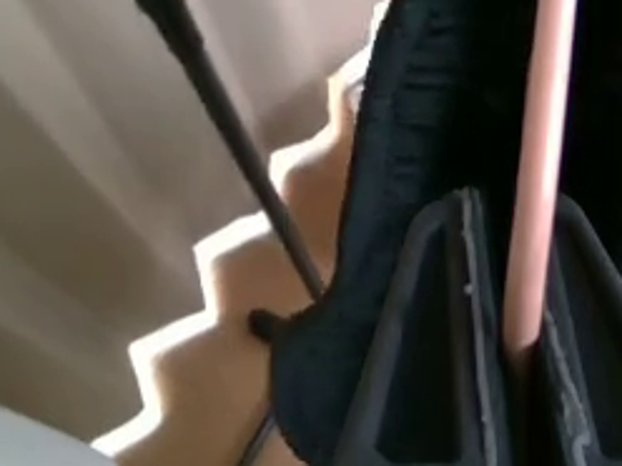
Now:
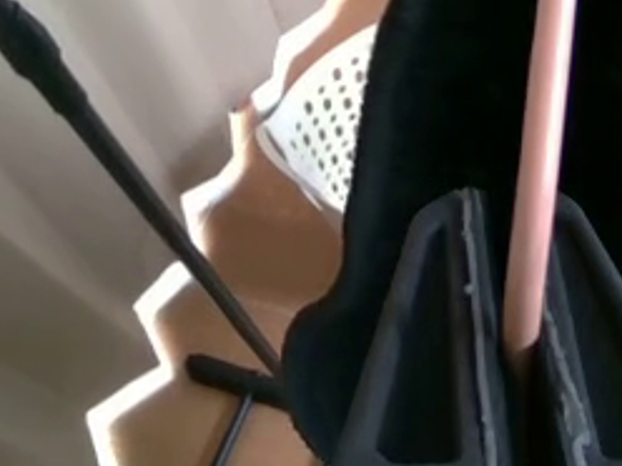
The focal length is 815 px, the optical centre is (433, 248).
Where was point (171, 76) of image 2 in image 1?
[268, 31]
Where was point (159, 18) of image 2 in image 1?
out of view
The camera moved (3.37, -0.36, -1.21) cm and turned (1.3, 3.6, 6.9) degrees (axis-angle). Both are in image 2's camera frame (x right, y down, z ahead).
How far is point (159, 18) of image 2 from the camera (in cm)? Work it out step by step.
Match in image 1: out of view, so can't triangulate
Depth by eye ≈ 112.9 cm
